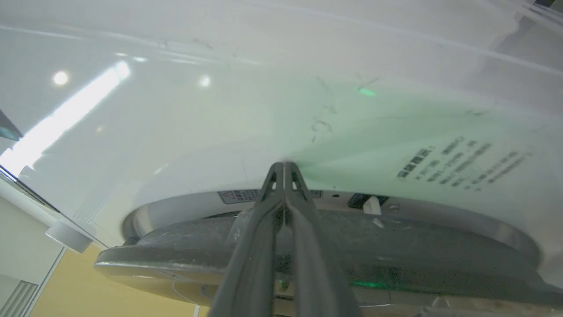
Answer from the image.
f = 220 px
(1) Quick one: depth of point <475, 179>? Give it in millimeters. Roughly is fine.
Solution: about 99 mm
(2) Between point <395, 145> and point <203, 186>, what's closest to the camera?
Solution: point <395, 145>
(3) I need to know if point <82, 217> is closer than 100 mm to the camera.
Solution: no
(4) Let me know the depth of point <333, 68>. Give it in millimeters. Roughly is fine.
Solution: about 72 mm
(5) Please report the distance between the lens and point <292, 125>. Give it in millimeters. Roughly is fine.
Solution: about 86 mm
(6) Can you tell how far point <188, 177> is from the camera? Give it in millimeters. Roughly is fine.
Solution: about 123 mm
